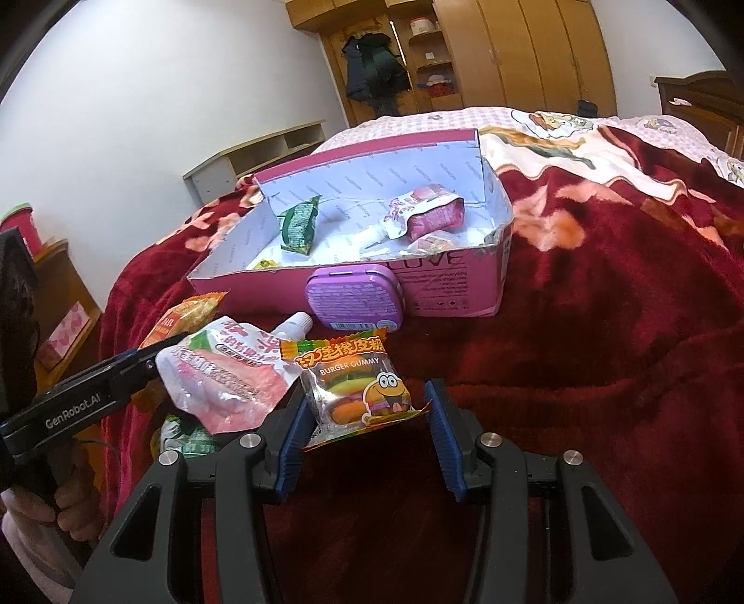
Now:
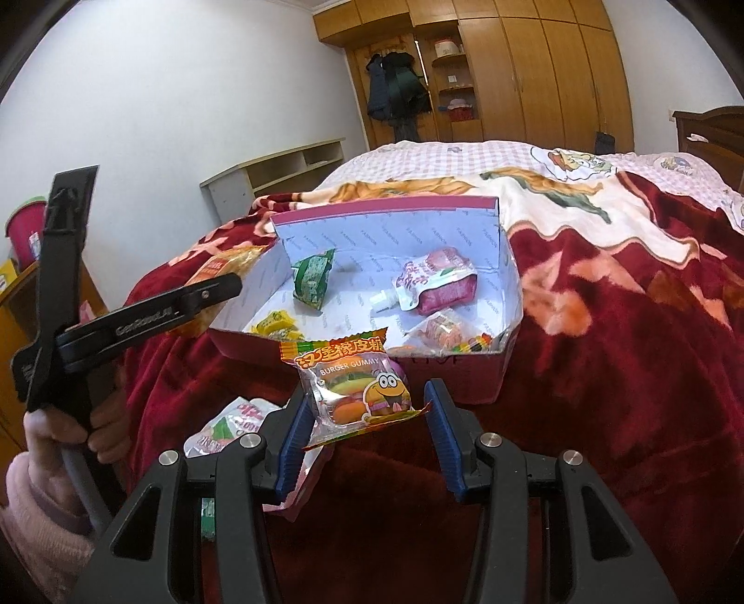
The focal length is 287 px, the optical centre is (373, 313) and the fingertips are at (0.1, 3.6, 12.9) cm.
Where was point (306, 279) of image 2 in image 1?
[292, 226]
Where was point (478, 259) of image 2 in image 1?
[464, 193]
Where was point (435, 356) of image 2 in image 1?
[427, 255]
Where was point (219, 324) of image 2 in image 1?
[207, 278]
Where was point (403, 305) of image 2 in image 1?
[391, 235]
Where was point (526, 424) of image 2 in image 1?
[531, 340]
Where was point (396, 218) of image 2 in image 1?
[378, 159]
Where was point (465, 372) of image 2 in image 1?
[461, 274]
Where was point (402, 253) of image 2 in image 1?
[387, 195]
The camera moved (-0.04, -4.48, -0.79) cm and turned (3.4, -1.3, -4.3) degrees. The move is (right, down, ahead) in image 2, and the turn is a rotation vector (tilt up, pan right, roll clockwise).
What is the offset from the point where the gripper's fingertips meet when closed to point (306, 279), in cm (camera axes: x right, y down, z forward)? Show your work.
Match in image 1: (292, 226)
Lens distortion: too large to triangulate
Depth ≈ 29.7 cm
Right of the camera ≈ -7.1 cm
Down from the camera ≈ -3.5 cm
From the fingertips = (right, down, depth) - fingertips = (-7.1, -3.5, 29.7) - (0.1, 3.6, 12.9) = (-7.2, -7.1, 16.8) cm
Between the fingers? no
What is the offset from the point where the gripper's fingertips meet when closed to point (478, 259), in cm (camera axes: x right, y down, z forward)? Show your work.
Match in image 1: (464, 193)
Lens distortion: too large to triangulate
Depth ≈ 28.5 cm
Right of the camera ≈ 11.1 cm
Down from the camera ≈ -5.6 cm
From the fingertips = (right, down, depth) - fingertips = (11.1, -5.6, 28.5) - (0.1, 3.6, 12.9) = (11.0, -9.2, 15.6) cm
Between the fingers? no
